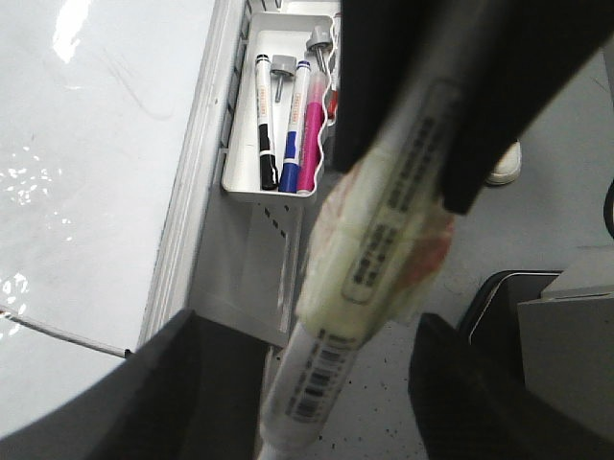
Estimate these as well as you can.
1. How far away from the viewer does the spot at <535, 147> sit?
roughly 1.161 m
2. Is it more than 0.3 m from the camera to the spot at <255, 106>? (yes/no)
yes
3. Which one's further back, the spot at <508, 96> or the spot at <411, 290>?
the spot at <411, 290>
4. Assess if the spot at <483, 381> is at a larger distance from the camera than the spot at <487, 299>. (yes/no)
no
